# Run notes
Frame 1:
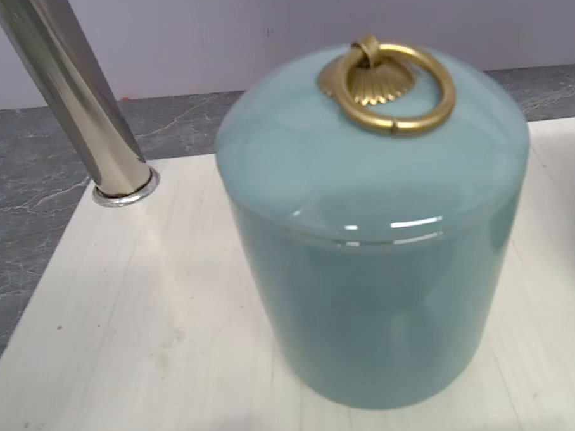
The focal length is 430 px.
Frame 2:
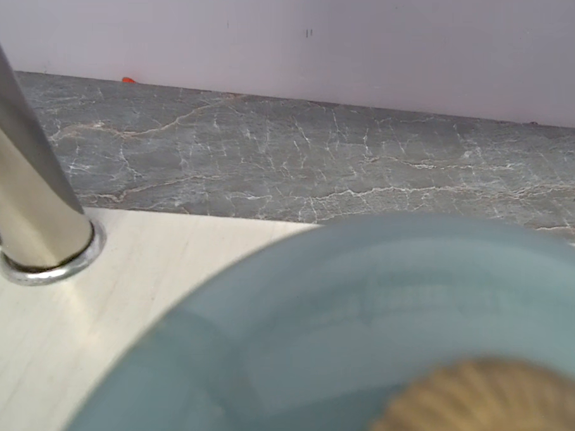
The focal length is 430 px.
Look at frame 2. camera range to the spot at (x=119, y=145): 33 centimetres
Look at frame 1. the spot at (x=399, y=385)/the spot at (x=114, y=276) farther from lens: The spot at (x=114, y=276)
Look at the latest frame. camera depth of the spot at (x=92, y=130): 34 centimetres
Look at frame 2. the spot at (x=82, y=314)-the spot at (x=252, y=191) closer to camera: The spot at (x=82, y=314)
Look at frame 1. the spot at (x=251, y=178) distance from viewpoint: 9 centimetres
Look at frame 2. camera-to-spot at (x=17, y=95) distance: 14 centimetres
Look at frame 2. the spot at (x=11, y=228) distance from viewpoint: 15 centimetres
